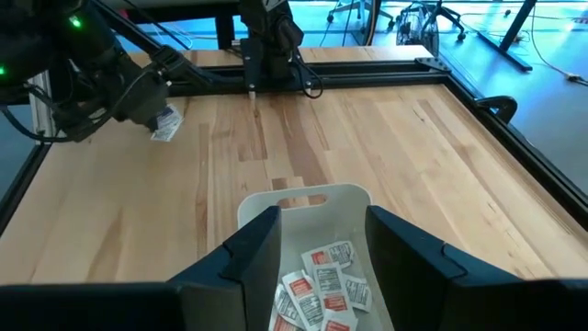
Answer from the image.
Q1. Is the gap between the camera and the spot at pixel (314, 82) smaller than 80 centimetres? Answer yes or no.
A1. yes

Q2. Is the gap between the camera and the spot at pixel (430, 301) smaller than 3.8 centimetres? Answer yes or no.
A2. no

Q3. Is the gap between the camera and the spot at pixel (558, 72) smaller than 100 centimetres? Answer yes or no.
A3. no

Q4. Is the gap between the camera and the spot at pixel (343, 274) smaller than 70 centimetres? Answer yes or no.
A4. yes

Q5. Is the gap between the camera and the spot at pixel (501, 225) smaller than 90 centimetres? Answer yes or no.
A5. yes

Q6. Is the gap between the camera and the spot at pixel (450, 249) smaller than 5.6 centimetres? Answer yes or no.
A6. no

